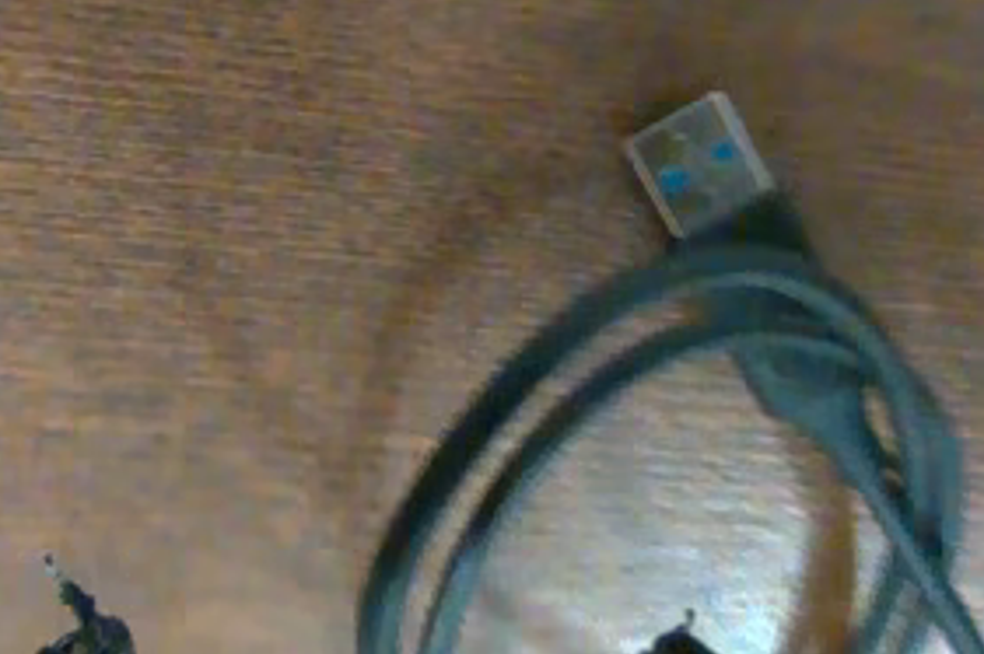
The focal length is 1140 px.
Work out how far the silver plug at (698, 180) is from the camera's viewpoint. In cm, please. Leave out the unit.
13.7

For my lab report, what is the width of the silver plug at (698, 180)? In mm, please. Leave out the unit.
14

